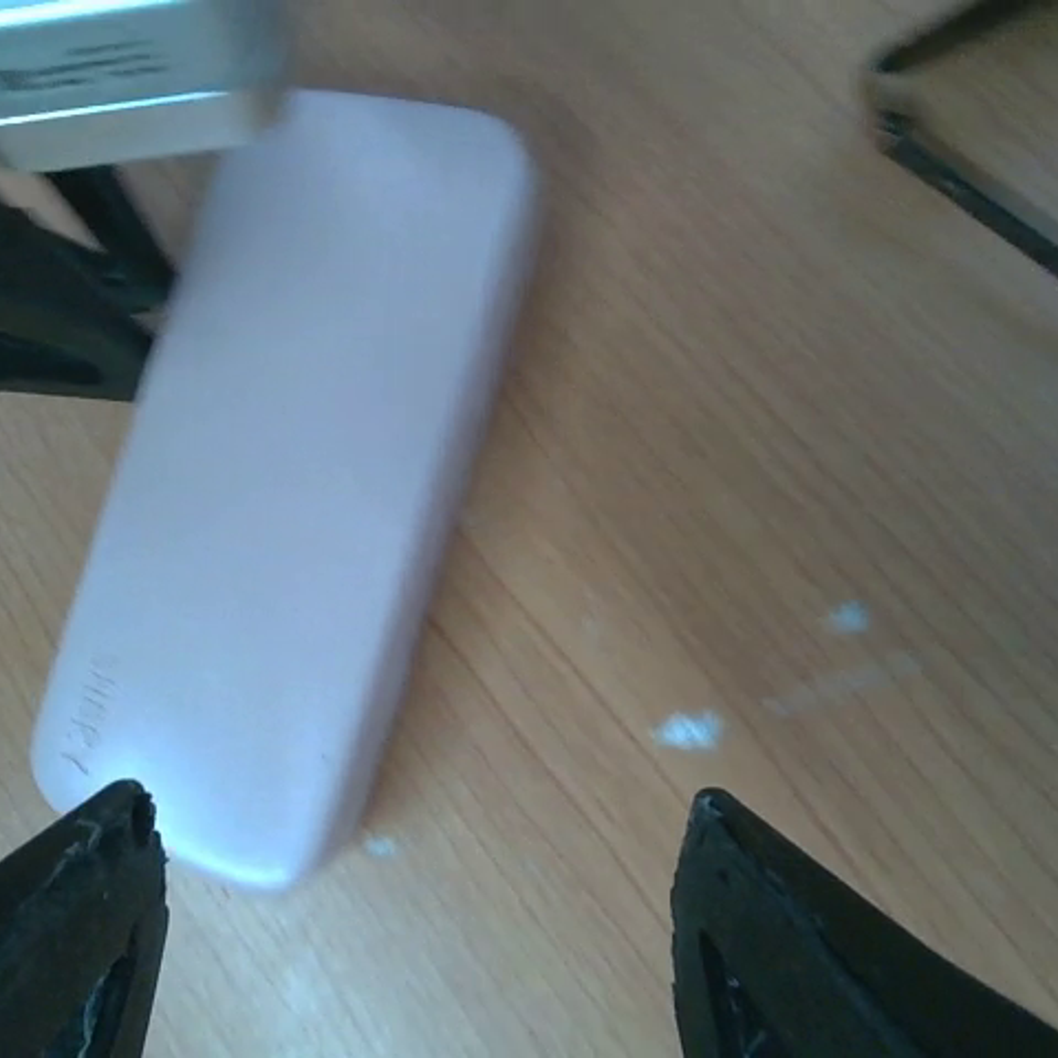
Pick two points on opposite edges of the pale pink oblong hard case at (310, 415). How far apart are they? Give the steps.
Actual span ≈ 16.1 cm
Endpoints: (173, 852), (410, 102)
Span in the image = sqrt((410 - 173)^2 + (852 - 102)^2) = 787 px
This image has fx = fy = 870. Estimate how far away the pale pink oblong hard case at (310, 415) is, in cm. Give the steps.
Distance = focal length * actual span / span in the image = 870 * 16.1 / 787 = 17.8 cm
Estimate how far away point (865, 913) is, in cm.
6.5
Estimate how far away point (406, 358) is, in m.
0.173
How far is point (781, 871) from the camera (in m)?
0.072
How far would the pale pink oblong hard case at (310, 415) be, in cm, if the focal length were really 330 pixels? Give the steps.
Distance = focal length * actual span / span in the image = 330 * 16.1 / 787 = 6.8 cm
